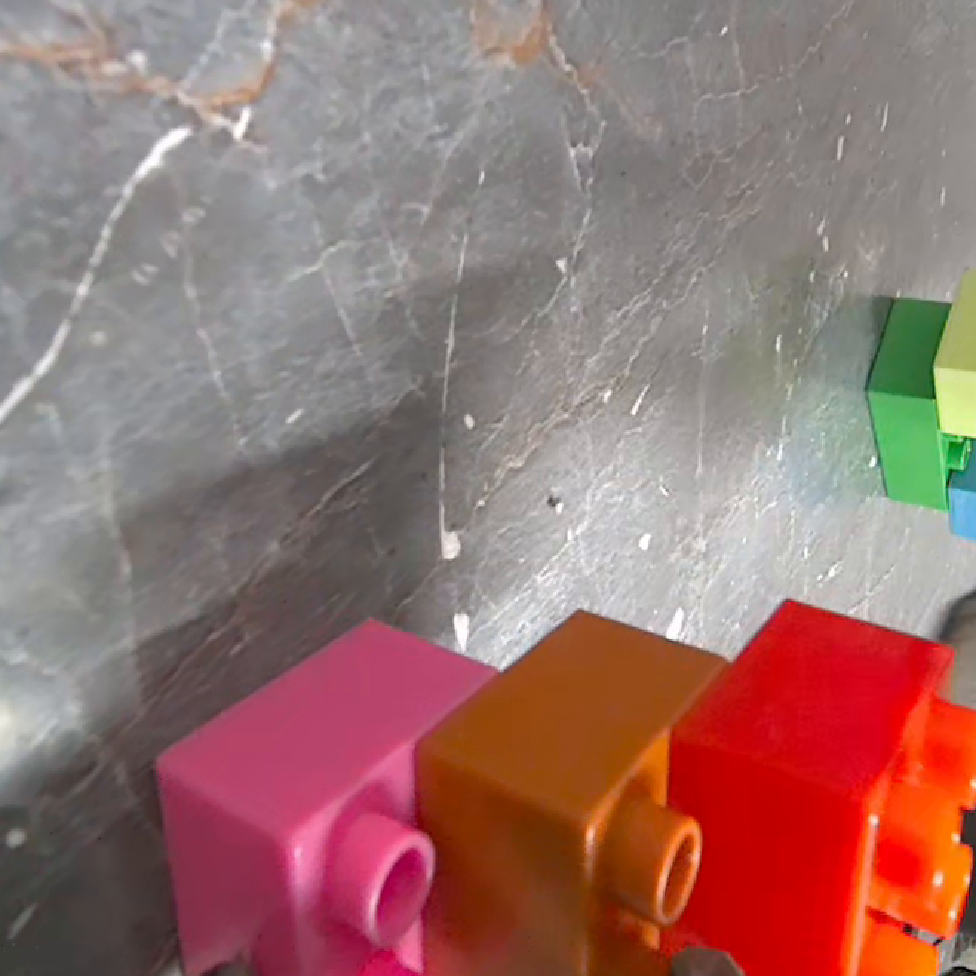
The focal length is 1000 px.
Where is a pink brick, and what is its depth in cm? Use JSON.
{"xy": [301, 856], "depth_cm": 8.6}
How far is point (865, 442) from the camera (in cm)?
30.3
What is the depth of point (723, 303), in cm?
18.8
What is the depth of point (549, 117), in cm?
13.0
